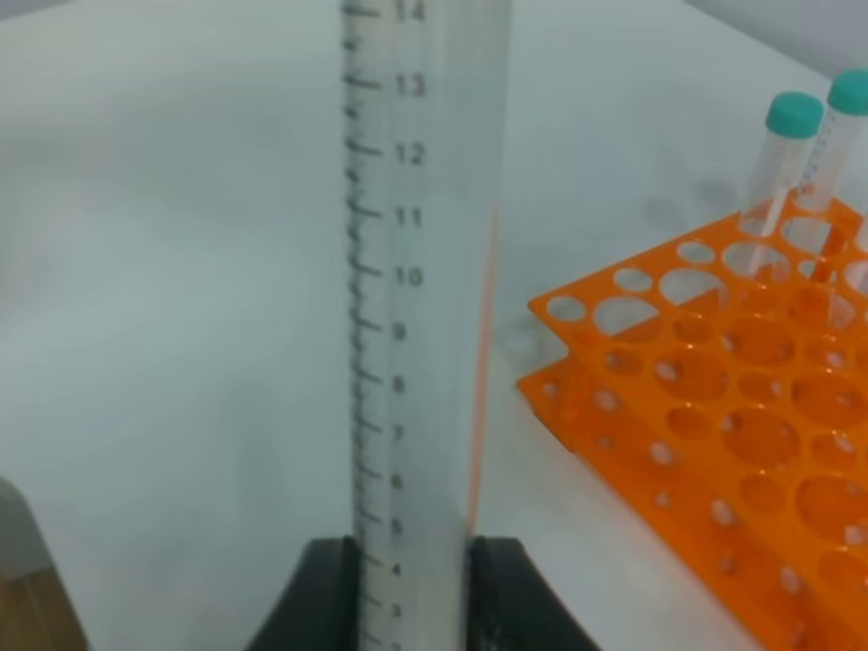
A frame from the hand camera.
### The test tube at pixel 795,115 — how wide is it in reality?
1.8 centimetres

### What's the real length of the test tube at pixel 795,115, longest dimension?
6.6 centimetres

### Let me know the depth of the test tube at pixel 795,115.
37.7 centimetres

